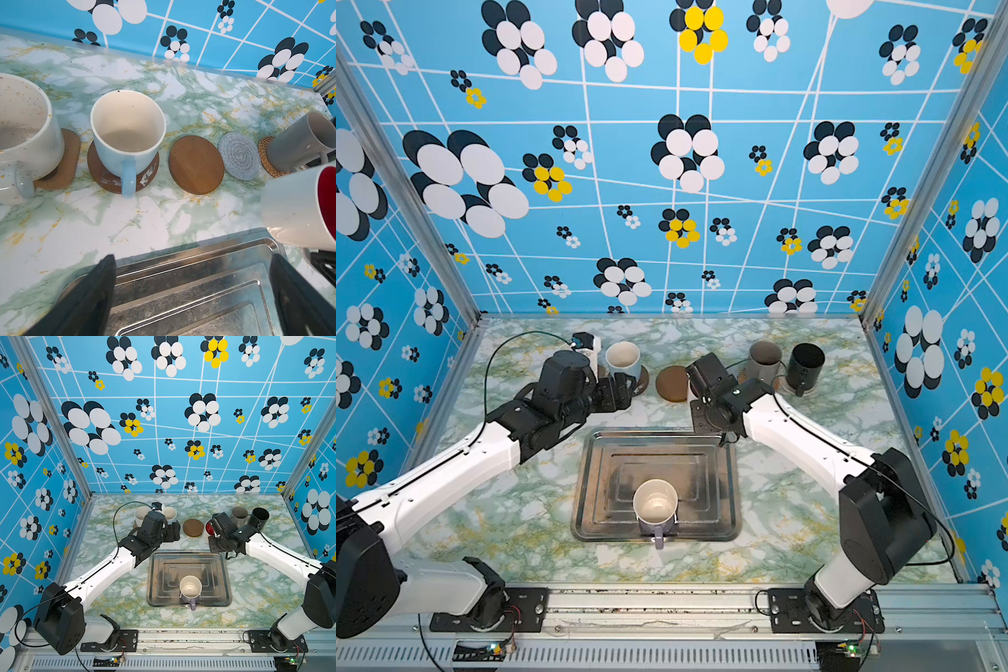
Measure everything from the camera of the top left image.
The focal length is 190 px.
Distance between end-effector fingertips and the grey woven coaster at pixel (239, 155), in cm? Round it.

roughly 33 centimetres

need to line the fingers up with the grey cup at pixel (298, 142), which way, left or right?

That's right.

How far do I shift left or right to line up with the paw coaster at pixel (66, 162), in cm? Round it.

Roughly 18 centimetres to the left.

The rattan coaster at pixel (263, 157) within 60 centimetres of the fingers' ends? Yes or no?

Yes.

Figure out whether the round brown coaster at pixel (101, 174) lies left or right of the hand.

It's left for the round brown coaster at pixel (101, 174).

